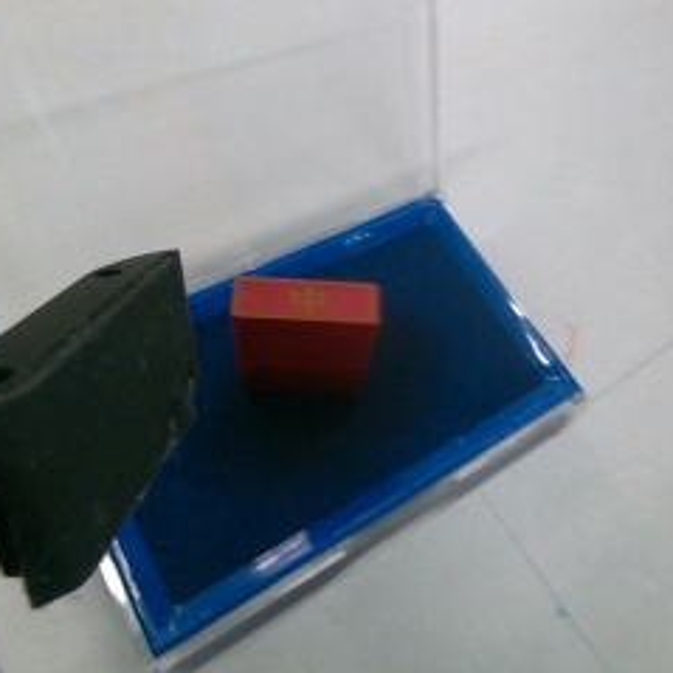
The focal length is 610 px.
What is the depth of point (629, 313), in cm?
22.2
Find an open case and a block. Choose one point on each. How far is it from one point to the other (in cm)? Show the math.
Open case: at (505, 302), depth ≈ 19.5 cm
Block: at (305, 333), depth ≈ 14.3 cm
Offset across the image ≈ 5.5 cm
Depth offset = 19.5 - 14.3 = 5.2 cm
Straight-line distance = √(offset across the image² + depth offset²) = √(5.5² + 5.2²) = 7.6 cm
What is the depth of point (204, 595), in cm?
14.3
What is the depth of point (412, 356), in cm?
18.2
